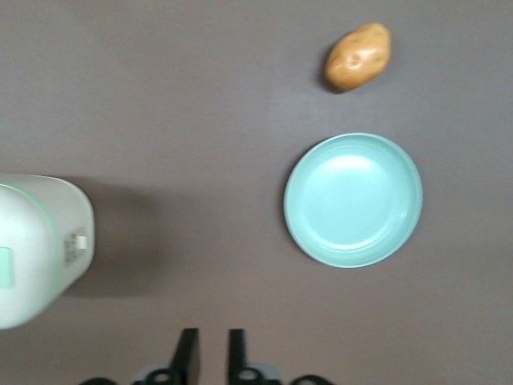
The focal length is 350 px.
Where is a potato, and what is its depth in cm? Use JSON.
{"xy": [359, 58], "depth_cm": 44.6}
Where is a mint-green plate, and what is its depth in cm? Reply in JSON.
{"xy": [353, 199], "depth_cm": 52.1}
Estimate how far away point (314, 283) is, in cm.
55.6
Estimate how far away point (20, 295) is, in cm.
36.7
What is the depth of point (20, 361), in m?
0.57
